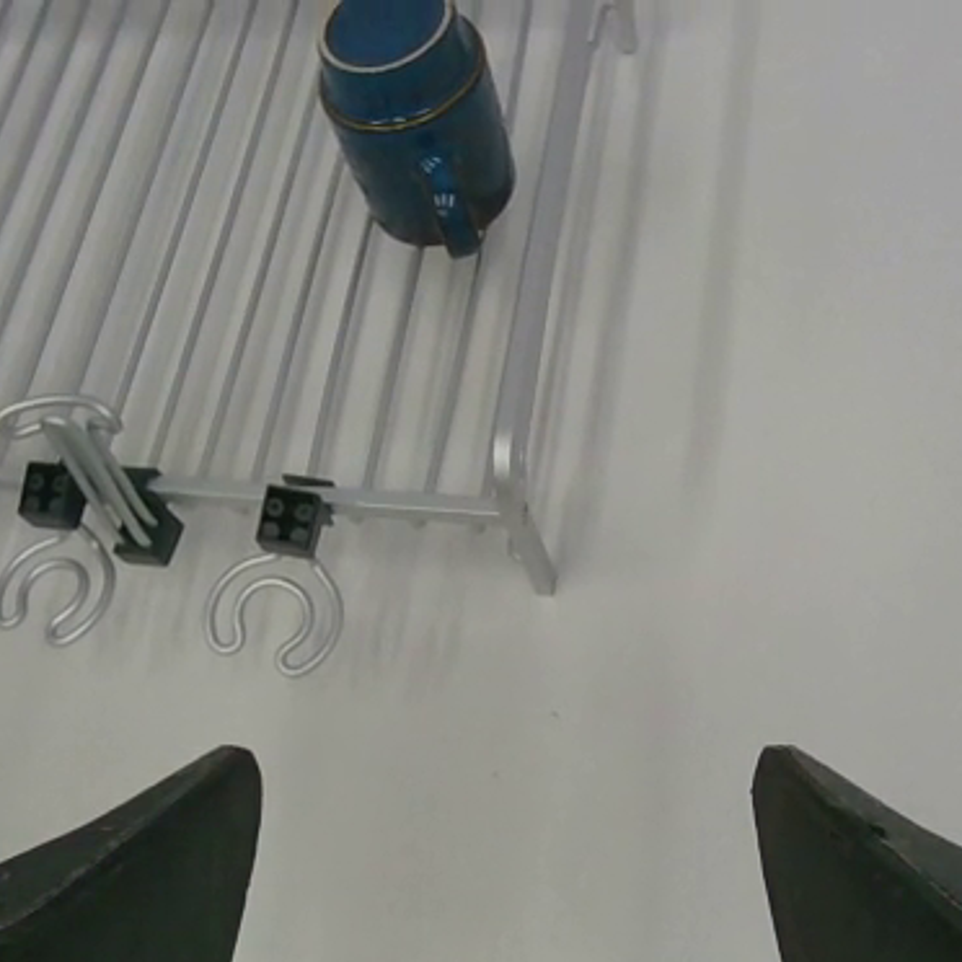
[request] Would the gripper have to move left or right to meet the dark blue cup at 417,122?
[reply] left
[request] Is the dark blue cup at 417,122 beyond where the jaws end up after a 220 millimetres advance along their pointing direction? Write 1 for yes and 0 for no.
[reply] 1
